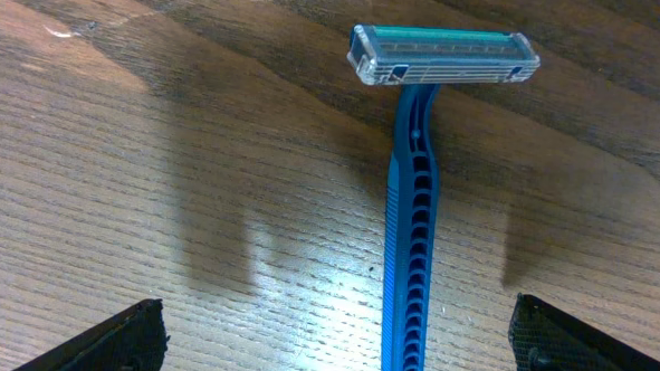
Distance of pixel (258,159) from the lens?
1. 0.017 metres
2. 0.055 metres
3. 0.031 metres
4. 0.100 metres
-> 4
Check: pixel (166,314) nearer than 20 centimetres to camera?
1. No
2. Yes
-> 2
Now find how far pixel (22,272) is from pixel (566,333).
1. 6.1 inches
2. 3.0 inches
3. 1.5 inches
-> 1
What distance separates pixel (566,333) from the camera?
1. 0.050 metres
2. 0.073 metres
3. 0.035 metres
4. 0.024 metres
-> 2
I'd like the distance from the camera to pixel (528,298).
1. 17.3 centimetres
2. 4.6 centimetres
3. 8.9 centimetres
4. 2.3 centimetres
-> 3
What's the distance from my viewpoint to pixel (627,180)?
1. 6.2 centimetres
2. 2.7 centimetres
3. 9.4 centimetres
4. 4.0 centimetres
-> 3
